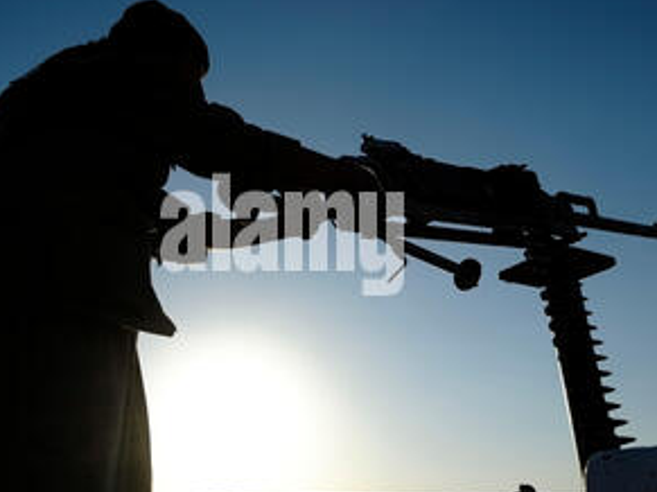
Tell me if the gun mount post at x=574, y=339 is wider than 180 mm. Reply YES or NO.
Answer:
NO
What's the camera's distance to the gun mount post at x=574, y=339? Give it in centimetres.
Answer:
268.6 cm
